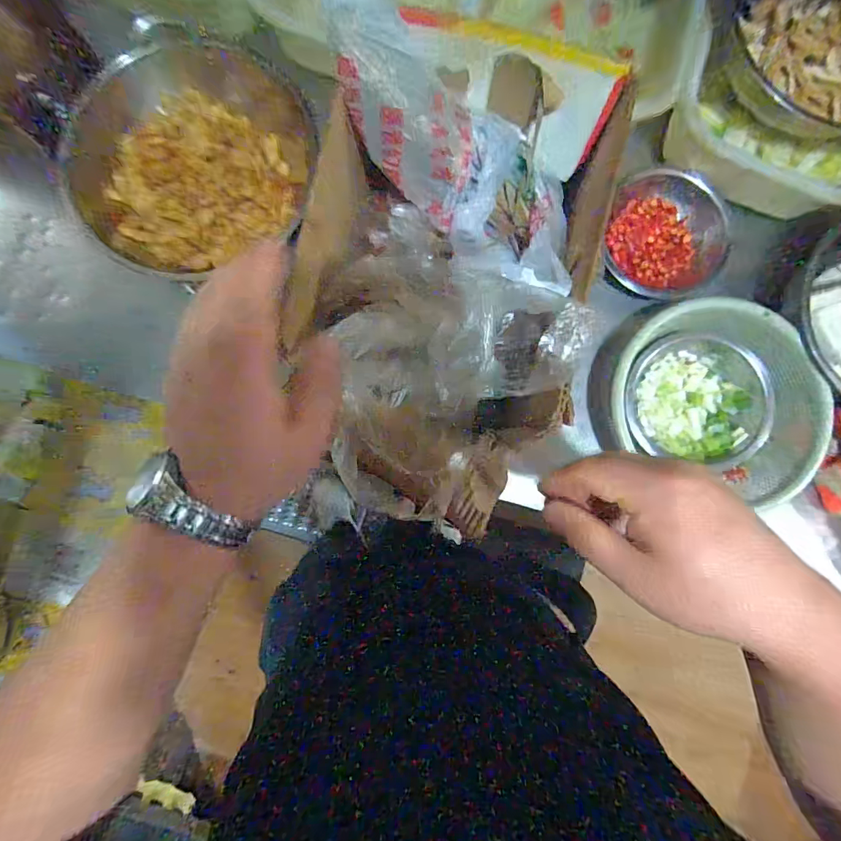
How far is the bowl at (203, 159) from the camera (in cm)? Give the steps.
Opposite edges: (57, 157), (316, 157)
Actual size ≈ 32.1 cm
Size in the image = 316 - 57 = 259 px
Focal length ≈ 450 px
Depth = focal length · actual size / size in the image = 450 · 32.1 / 259 = 55.8 cm
